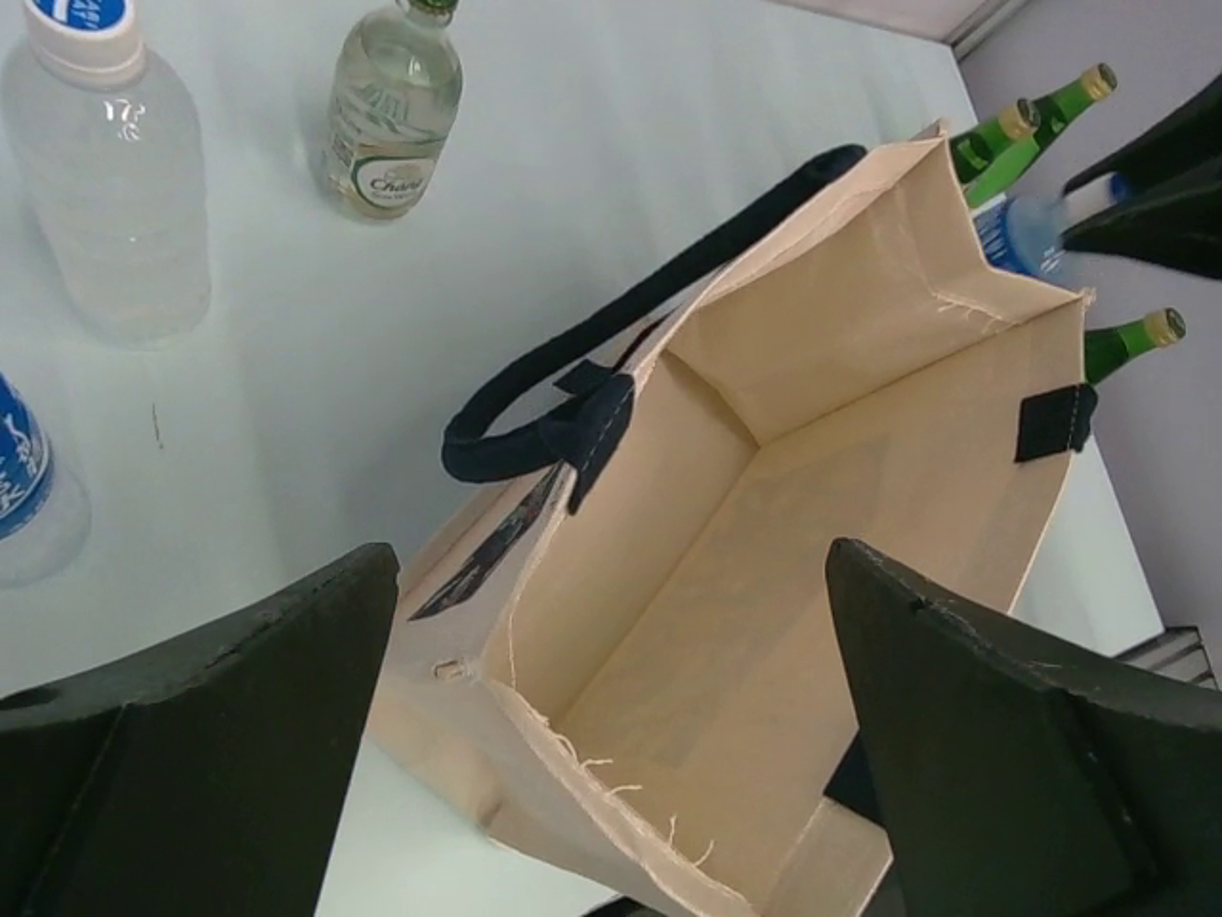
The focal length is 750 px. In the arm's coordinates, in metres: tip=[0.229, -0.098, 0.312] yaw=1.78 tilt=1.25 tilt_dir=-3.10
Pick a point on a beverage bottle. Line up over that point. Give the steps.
Beverage bottle: pixel (100, 115)
Spot straight below the gripper: (523, 591)
Gap right in the image: about -0.134 m
Gap up in the image: about 0.165 m
Image right, in the arm's axes = (cos(yaw), sin(yaw)) = (cos(1.78), sin(1.78)) = (-0.208, 0.978)
Image up, in the arm's axes = (-sin(yaw), cos(yaw)) = (-0.978, -0.208)
Move = gap right * image right + gap up * image up = -0.134 * (-0.208, 0.978) + 0.165 * (-0.978, -0.208) = (-0.133, -0.165) m
New position = tip + move = (0.229, -0.098) + (-0.133, -0.165) = (0.096, -0.263) m
Distance to move = sqrt((-0.133)^2 + (-0.165)^2) = 0.212 m
Lined up to begin with (within 0.02 m)? 0.212 >= 0.02, so no
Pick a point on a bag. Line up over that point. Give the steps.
Bag: pixel (613, 677)
Spot straight below the gripper: (523, 591)
Gap right in the image: about 0.139 m
Gap up in the image: about -0.007 m
Image right, in the arm's axes = (cos(yaw), sin(yaw)) = (cos(1.78), sin(1.78)) = (-0.208, 0.978)
Image up, in the arm's axes = (-sin(yaw), cos(yaw)) = (-0.978, -0.208)
Move = gap right * image right + gap up * image up = 0.139 * (-0.208, 0.978) + (-0.007) * (-0.978, -0.208) = (-0.022, 0.137) m
New position = tip + move = (0.229, -0.098) + (-0.022, 0.137) = (0.207, 0.039) m
Distance to move = sqrt((-0.022)^2 + 0.137^2) = 0.139 m
Lined up to begin with (within 0.02 m)? 0.139 >= 0.02, so no
